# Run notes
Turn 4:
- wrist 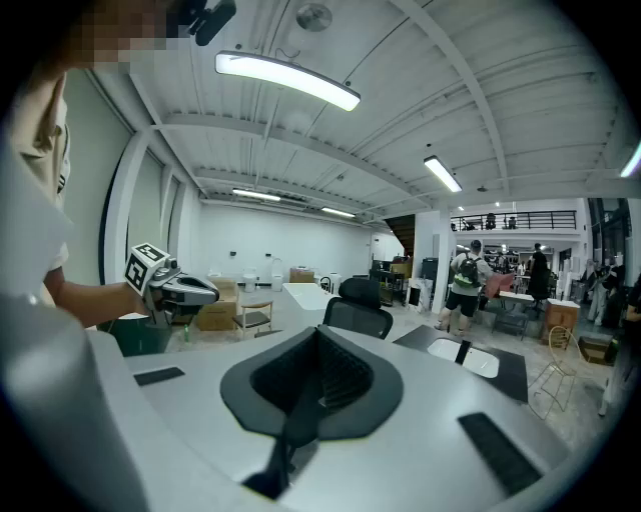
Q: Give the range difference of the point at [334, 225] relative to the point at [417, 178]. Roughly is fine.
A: The point at [334, 225] sits deeper in the scene than the point at [417, 178], by 324 centimeters.
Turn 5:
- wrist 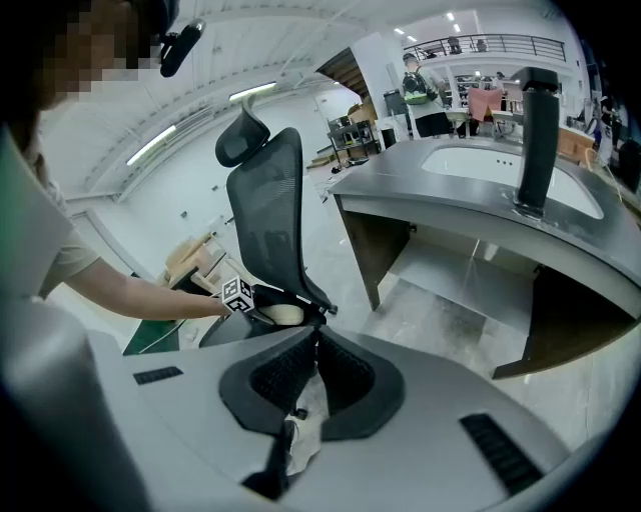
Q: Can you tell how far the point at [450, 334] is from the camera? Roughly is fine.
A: Relative to the camera, the point at [450, 334] sits at a depth of 58 centimeters.
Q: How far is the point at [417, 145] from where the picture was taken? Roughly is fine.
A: Relative to the camera, the point at [417, 145] sits at a depth of 41 centimeters.
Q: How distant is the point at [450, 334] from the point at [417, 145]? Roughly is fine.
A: The real-world distance between the point at [417, 145] and the point at [450, 334] is approximately 88 centimeters.
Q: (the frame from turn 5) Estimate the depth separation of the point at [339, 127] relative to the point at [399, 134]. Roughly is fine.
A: The front-to-back separation from the point at [399, 134] back to the point at [339, 127] is 134 centimeters.
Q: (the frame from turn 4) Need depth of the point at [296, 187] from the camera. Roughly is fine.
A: The depth of the point at [296, 187] is 362 centimeters.
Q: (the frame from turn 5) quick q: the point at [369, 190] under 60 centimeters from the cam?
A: yes
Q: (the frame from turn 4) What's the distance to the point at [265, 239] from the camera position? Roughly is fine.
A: Seen from the camera, the point at [265, 239] lies at a depth of 488 centimeters.
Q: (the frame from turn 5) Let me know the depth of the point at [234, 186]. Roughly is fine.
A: The point at [234, 186] appears at a camera distance of 59 centimeters.
